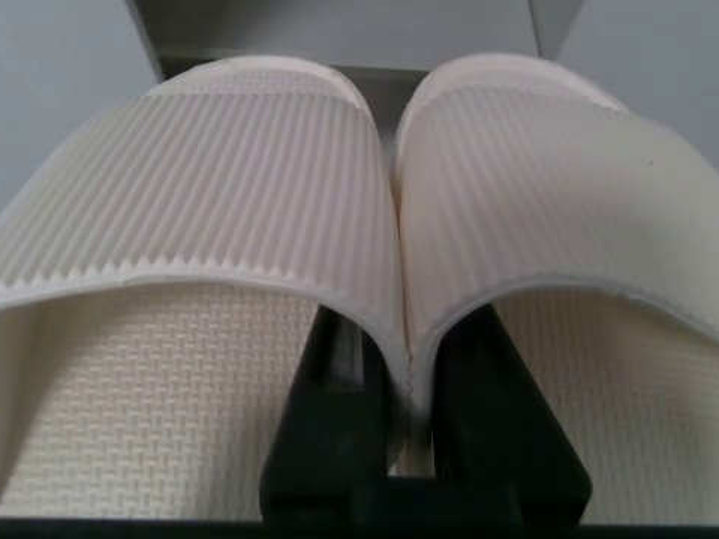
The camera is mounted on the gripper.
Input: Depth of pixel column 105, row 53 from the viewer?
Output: 11.1 inches
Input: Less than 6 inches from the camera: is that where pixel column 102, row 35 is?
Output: no
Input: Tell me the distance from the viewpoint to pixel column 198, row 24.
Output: 14.5 inches
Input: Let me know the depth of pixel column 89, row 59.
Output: 11.3 inches
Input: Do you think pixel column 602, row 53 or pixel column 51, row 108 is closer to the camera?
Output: pixel column 602, row 53
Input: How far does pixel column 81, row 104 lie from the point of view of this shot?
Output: 12.5 inches
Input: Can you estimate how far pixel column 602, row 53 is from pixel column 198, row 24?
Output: 11.3 inches
